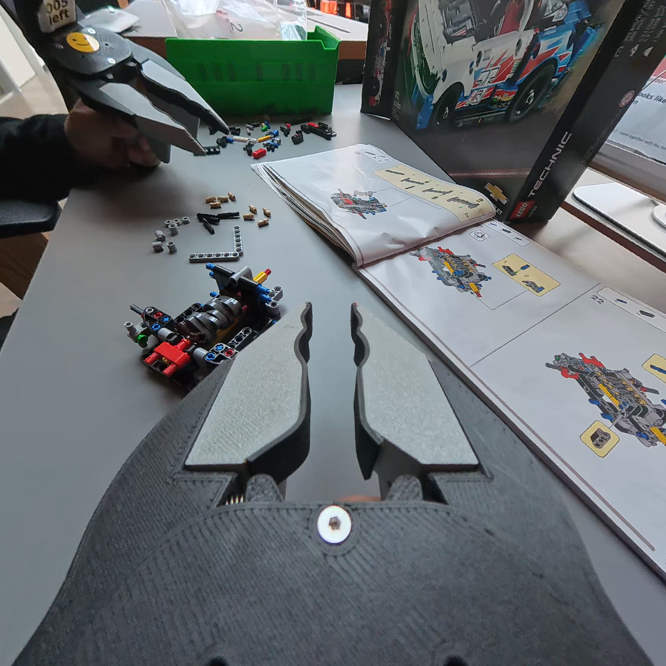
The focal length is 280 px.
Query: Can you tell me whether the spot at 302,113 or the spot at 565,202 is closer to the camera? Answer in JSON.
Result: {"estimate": "spot at 565,202"}
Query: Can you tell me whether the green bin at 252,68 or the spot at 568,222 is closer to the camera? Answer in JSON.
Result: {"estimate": "spot at 568,222"}
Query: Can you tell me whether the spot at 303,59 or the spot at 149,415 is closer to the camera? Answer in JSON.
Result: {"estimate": "spot at 149,415"}
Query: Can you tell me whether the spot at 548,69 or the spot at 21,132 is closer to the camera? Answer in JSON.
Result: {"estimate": "spot at 548,69"}
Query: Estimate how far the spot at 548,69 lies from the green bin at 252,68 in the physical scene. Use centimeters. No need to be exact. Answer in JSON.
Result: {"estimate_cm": 45}
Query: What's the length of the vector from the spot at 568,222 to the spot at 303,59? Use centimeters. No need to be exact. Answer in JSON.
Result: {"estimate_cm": 49}
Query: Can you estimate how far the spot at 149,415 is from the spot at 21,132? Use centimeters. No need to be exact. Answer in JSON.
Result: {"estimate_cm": 39}
